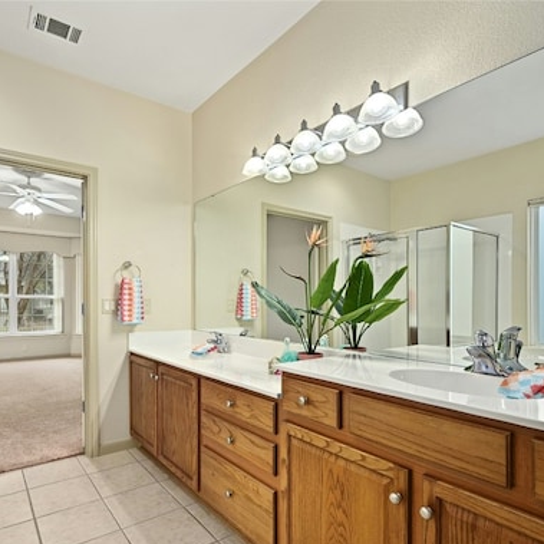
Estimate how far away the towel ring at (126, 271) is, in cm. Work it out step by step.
Opposite edges: (115, 274), (141, 274)
Actual size ≈ 20.7 cm
Apparent size = 141 - 115 = 26 px
Focal length ≈ 370 px
Distance = focal length × actual size / apparent size = 370 × 20.7 / 26 = 294.6 cm
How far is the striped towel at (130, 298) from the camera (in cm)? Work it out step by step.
Opposite edges: (130, 277), (130, 324)
Actual size ≈ 35.8 cm
Apparent size = 324 - 277 = 47 px
Distance = focal length × actual size / apparent size = 370 × 35.8 / 47 = 281.8 cm
